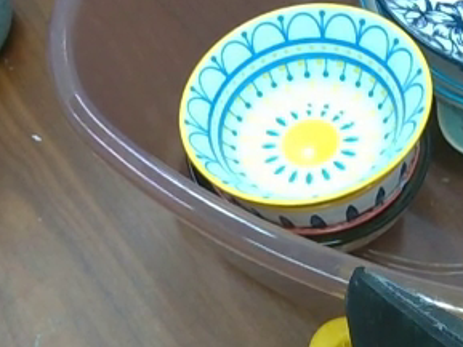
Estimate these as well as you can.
Is the yellow-rimmed bowl at (305, 112) more than 9.6 inches wide? (yes/no)
Answer:
No.
To get the yellow-rimmed bowl at (305, 112) to the horizontal middle of the wrist-camera image, which way does it need to be moved sideways?
Answer:
Left.
